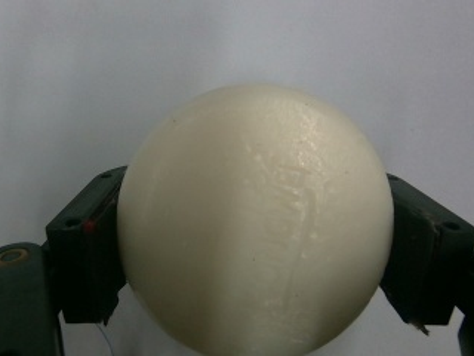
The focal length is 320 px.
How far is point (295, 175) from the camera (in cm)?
6.6
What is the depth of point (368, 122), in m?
0.11
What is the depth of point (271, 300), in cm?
6.7
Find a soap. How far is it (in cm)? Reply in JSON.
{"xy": [255, 215], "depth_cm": 6.6}
